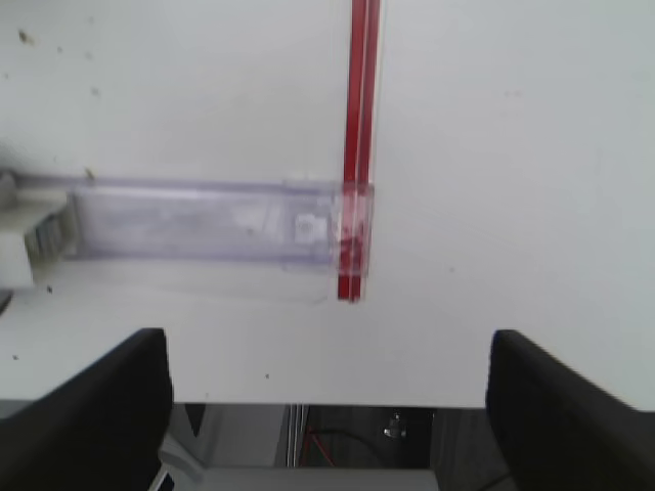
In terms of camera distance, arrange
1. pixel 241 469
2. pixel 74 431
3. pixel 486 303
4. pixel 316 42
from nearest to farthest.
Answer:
pixel 74 431
pixel 316 42
pixel 486 303
pixel 241 469

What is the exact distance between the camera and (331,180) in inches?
8.00

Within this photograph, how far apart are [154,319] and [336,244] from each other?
0.09 metres

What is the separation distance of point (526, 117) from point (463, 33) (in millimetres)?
42

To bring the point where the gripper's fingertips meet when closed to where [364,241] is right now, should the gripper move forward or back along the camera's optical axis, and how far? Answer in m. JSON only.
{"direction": "forward", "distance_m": 0.094}

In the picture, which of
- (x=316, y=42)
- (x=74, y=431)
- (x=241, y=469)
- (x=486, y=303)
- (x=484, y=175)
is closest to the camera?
(x=74, y=431)

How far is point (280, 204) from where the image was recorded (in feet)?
0.68

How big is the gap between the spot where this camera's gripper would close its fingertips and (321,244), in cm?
9.7

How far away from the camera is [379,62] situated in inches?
7.40

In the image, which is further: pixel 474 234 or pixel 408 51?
pixel 474 234

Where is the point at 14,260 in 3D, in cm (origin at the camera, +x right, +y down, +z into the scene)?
(-10.3, 1.0, 16.5)

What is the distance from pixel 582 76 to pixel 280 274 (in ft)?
0.47

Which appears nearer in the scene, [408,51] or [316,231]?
[408,51]

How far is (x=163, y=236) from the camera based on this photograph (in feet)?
0.69

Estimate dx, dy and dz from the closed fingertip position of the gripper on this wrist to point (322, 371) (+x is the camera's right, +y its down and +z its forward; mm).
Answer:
(-3, 34, 117)

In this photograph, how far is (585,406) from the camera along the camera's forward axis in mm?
84

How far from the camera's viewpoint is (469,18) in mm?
184

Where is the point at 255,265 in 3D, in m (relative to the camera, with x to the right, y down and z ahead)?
(-0.032, 0.015, 0.216)

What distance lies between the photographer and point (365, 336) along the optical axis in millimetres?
231

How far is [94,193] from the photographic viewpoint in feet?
0.66

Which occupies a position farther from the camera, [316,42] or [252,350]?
[252,350]

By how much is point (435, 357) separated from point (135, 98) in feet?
0.56

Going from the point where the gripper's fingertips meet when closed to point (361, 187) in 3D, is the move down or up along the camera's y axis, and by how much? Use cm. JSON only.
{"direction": "up", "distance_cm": 5.0}

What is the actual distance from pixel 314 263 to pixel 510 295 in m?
0.09

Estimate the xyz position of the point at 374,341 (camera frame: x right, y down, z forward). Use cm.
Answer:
(2.0, 5.2, 23.2)

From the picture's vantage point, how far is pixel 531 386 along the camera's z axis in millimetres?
97

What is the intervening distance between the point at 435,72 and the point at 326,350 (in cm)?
13.0
